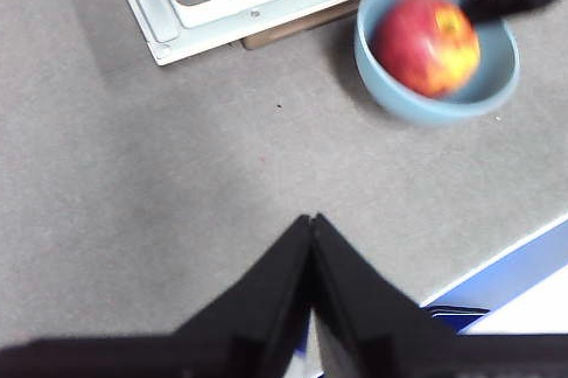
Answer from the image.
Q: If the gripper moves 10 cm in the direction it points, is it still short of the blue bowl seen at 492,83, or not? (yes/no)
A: Yes.
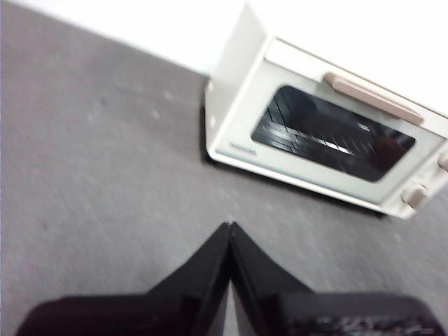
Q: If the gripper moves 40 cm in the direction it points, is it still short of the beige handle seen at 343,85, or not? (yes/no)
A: No.
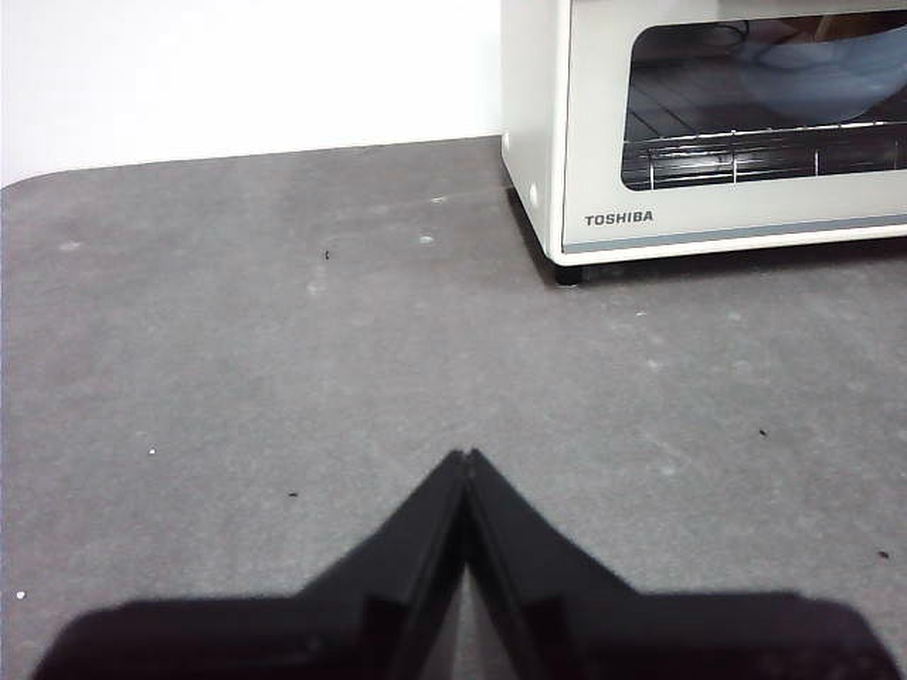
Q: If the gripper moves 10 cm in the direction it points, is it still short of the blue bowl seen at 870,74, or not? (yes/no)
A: Yes.
